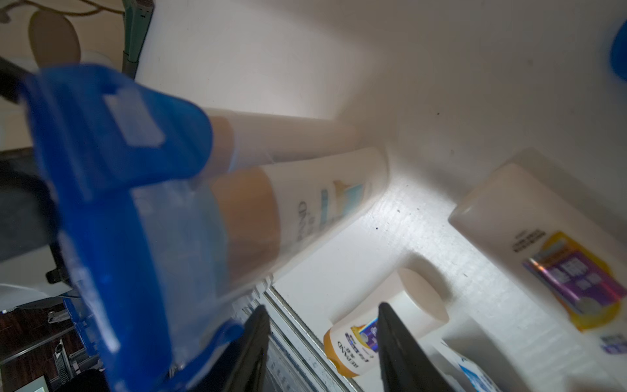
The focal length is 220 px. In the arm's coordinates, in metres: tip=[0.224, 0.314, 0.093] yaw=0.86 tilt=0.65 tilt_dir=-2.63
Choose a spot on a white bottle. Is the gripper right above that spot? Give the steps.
White bottle: at (554, 252)
Where the gripper would land: (388, 240)
Gap right in the image ≈ 0.077 m
Gap up in the image ≈ 0.027 m (measured in the arm's xy plane; from this camera angle, the point appears below the landing spot)
Image right, in the arm's axes = (cos(yaw), sin(yaw)) = (cos(0.86), sin(0.86)) = (0.652, 0.758)
Image up, in the arm's axes = (-sin(yaw), cos(yaw)) = (-0.758, 0.652)
Move = gap right × image right + gap up × image up = 0.077 × (0.652, 0.758) + 0.027 × (-0.758, 0.652) = (0.030, 0.076) m
New position = tip + move = (0.224, 0.314) + (0.030, 0.076) = (0.254, 0.390) m
Length of the move = √(0.030² + 0.076²) = 0.082 m
Lined up (within 0.02 m)? 0.082 ≥ 0.02, so no
